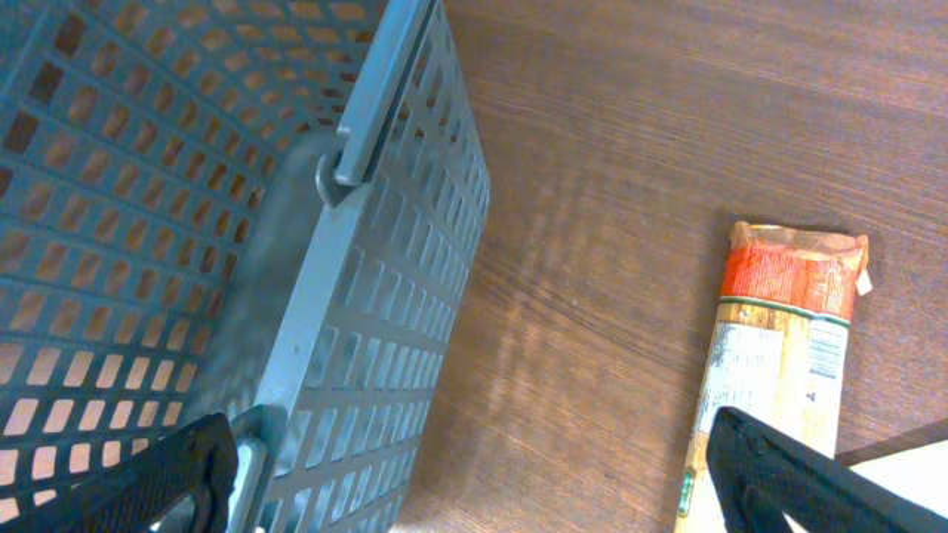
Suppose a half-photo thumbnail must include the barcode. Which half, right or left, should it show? right
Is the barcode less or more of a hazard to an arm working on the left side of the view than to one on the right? less
